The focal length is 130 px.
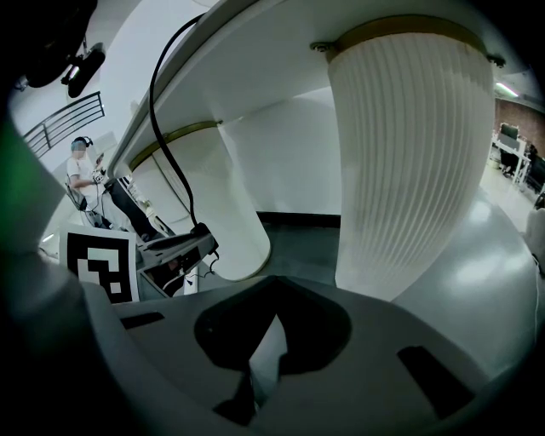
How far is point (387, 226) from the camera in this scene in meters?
0.171

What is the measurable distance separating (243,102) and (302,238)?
729 mm

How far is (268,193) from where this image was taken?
83.1 centimetres

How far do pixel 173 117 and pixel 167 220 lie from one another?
1.159 ft

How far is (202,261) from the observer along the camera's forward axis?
85.4cm

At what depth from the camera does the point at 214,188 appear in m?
0.417

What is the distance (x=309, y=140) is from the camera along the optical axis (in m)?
0.529

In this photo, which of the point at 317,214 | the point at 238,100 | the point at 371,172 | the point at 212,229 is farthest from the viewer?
the point at 317,214

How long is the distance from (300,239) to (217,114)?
0.739 m

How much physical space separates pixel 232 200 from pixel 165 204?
242 mm

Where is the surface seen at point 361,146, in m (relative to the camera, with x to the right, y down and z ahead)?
(0.125, -0.099, 0.156)

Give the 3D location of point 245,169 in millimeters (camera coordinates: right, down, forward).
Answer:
(-191, -280, 779)

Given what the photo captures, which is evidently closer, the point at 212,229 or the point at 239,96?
the point at 239,96

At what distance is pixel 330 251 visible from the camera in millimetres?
660

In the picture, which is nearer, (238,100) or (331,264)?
(238,100)

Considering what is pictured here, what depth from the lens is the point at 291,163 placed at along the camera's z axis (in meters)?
0.636

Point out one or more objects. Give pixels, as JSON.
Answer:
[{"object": "cord", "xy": [157, 130]}]

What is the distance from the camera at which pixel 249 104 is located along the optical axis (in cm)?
35.8
